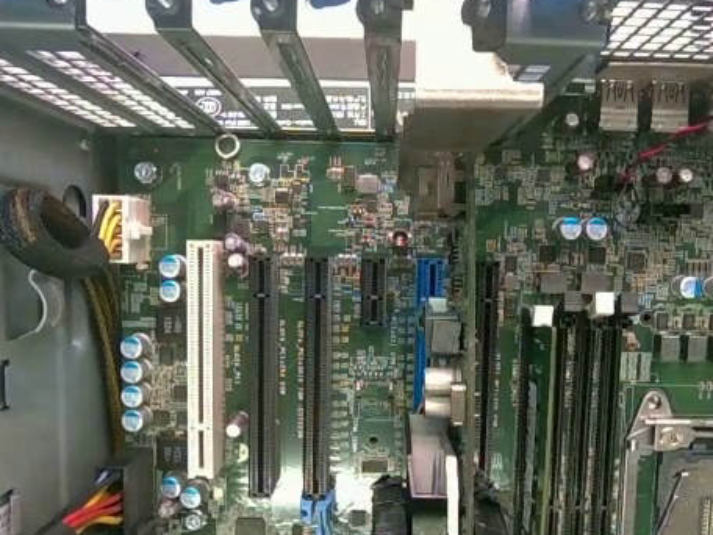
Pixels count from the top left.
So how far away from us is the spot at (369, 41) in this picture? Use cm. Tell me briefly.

The distance from the camera to the spot at (369, 41) is 12.8cm.

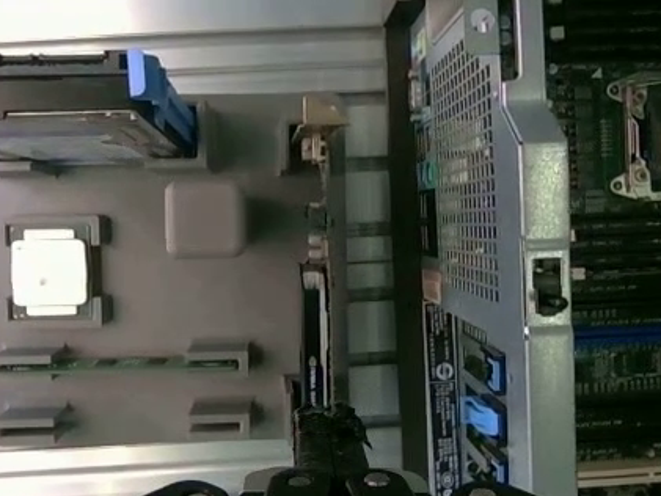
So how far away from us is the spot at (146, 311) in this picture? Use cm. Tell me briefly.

The distance from the camera to the spot at (146, 311) is 36.5cm.

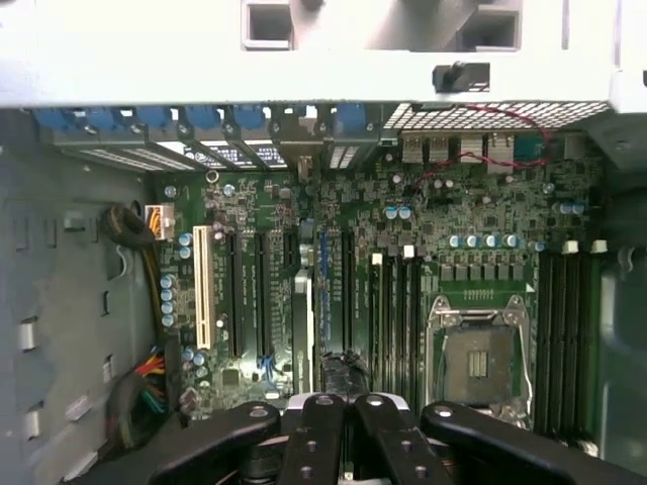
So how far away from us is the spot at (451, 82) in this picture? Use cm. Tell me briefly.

The distance from the camera to the spot at (451, 82) is 13.3cm.

